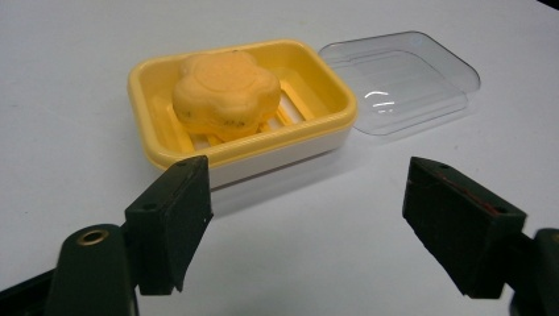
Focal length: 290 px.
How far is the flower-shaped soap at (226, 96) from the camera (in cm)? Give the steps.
Actual size ≈ 6.1 cm
Edges: (173, 96), (280, 96)
Apparent size = 280 - 173 = 107 px
Depth = focal length * actual size / apparent size = 290 * 6.1 / 107 = 16.5 cm
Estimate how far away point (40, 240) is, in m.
0.142
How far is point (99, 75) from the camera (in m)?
0.222
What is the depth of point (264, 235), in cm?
15.7
